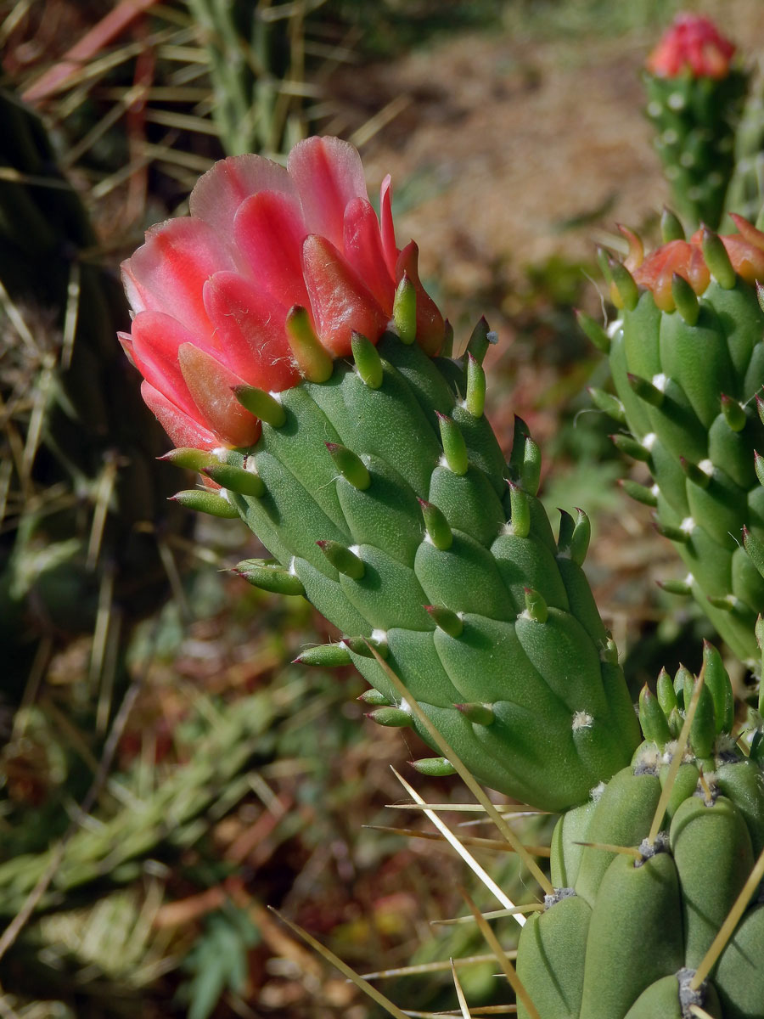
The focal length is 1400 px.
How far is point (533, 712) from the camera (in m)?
0.217
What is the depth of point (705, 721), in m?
0.205
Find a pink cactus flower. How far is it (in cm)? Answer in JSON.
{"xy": [260, 281], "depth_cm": 21.3}
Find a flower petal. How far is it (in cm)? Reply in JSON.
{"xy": [339, 299], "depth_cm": 21.1}
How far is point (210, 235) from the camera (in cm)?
21.4
